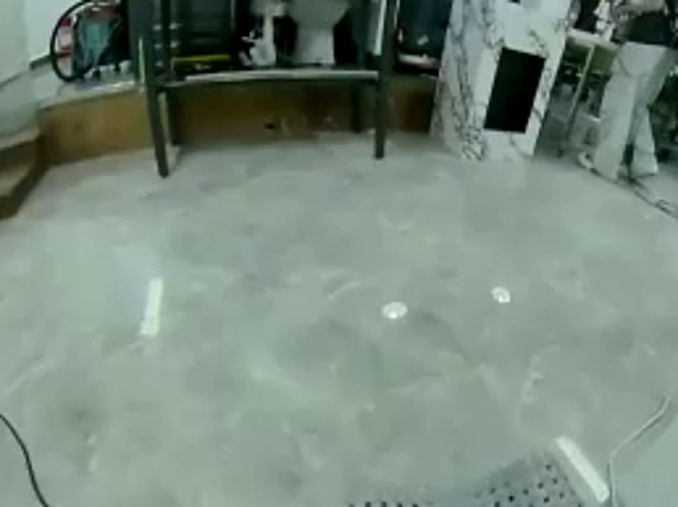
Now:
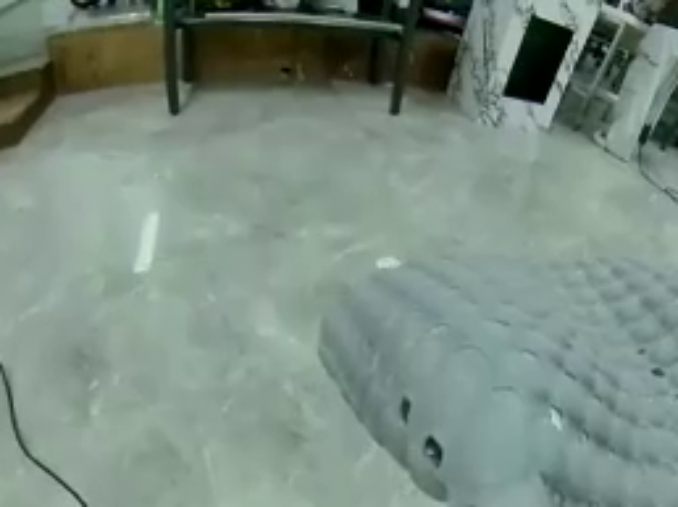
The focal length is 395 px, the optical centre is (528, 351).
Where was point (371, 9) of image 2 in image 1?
[347, 59]
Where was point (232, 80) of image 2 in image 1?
[218, 139]
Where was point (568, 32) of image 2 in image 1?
[540, 60]
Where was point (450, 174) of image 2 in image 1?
[438, 209]
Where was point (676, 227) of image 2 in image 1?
[671, 237]
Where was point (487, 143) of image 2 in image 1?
[473, 176]
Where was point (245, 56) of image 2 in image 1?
[229, 115]
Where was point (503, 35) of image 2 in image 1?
[476, 70]
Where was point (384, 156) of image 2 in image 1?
[372, 198]
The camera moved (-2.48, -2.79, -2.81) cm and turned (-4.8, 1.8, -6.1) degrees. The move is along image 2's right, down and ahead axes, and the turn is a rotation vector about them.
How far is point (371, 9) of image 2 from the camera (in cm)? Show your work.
In image 1: (347, 59)
Lens distortion: too large to triangulate
Depth by eye ~ 170.7 cm
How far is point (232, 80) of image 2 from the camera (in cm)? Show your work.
In image 1: (218, 139)
Lens distortion: too large to triangulate
Depth by eye ~ 139.1 cm
